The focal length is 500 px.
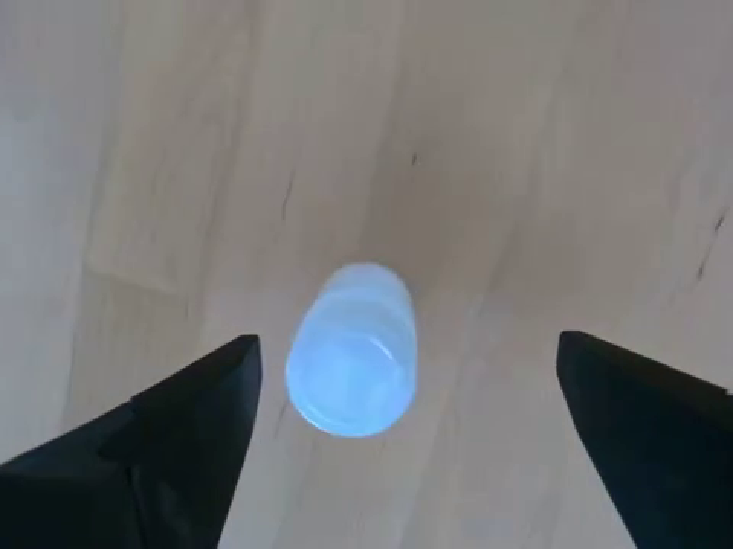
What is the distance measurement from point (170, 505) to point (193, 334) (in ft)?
0.394

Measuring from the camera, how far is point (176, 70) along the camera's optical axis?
0.161 m

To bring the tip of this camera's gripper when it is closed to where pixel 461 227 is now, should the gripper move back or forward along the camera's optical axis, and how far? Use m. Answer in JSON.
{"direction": "forward", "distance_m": 0.056}

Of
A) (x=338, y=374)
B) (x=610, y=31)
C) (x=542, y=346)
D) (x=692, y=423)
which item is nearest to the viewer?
(x=692, y=423)

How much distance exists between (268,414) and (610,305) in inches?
5.03

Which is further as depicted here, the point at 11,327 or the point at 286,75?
the point at 11,327

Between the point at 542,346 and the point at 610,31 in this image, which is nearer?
the point at 610,31

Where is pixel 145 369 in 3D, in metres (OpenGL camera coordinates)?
(-0.083, -0.036, -0.186)

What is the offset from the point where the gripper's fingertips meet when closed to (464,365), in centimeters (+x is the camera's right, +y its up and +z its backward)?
(2.4, -1.5, -6.6)

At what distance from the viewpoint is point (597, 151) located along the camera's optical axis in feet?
0.513

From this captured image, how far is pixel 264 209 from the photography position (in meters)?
0.169

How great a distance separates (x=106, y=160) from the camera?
0.169m

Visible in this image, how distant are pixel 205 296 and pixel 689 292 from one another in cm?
16.6

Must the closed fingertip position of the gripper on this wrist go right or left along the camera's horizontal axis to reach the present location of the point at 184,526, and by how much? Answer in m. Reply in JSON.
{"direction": "left", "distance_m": 0.037}

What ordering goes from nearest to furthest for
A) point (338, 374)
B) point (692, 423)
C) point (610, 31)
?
point (692, 423) → point (338, 374) → point (610, 31)

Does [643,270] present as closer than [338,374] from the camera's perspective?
No

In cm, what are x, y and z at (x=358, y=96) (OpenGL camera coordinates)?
(-0.3, 5.7, -15.8)

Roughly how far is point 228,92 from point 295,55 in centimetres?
2.5

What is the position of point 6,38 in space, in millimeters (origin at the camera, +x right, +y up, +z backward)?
(-120, 79, -162)

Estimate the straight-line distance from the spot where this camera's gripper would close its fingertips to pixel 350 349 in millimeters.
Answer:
14

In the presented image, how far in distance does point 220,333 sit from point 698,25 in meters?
0.184

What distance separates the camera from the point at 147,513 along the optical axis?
6.1cm

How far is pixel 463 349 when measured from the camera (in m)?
0.174

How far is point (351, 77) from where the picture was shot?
0.515ft

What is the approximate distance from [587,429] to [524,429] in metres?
0.088

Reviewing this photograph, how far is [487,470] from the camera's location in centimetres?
18.4

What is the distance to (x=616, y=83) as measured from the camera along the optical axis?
0.152 m
